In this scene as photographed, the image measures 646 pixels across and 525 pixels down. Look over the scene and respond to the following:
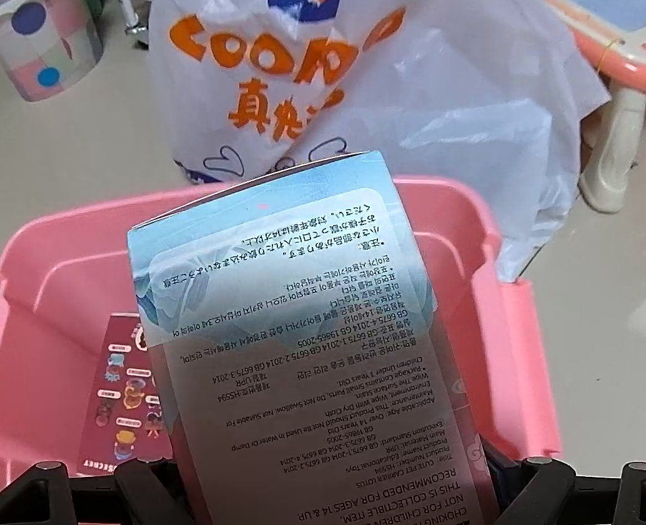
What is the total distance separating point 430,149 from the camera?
0.328 metres

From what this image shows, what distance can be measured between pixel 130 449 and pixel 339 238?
7.96 inches

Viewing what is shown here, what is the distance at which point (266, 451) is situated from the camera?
0.090m

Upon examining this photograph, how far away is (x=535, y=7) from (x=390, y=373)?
28.4 centimetres

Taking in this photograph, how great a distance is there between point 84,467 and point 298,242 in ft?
0.712

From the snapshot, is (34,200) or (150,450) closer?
(150,450)

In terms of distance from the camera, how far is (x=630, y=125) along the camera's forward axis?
348 millimetres

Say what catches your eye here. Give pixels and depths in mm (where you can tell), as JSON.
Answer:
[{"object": "pink bin", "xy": [518, 340]}, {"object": "dark red card", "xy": [124, 402], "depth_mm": 247}, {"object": "white shopping bag", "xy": [368, 65], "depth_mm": 300}, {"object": "toy box", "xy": [305, 365], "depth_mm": 95}]

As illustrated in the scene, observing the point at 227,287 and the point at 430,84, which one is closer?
the point at 227,287

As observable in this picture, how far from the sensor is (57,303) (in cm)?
26.6

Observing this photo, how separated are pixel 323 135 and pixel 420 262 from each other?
10.38 inches

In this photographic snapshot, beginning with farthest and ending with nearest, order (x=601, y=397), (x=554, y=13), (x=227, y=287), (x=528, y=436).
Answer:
(x=601, y=397) > (x=554, y=13) > (x=528, y=436) > (x=227, y=287)

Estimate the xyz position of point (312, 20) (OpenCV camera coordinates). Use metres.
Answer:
(-0.008, -0.156, 0.273)

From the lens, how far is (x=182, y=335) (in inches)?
3.86

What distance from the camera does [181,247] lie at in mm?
104

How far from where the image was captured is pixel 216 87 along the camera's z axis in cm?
34.4

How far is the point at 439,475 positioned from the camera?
0.286 feet

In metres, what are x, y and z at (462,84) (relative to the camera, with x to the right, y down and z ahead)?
(0.098, -0.131, 0.312)
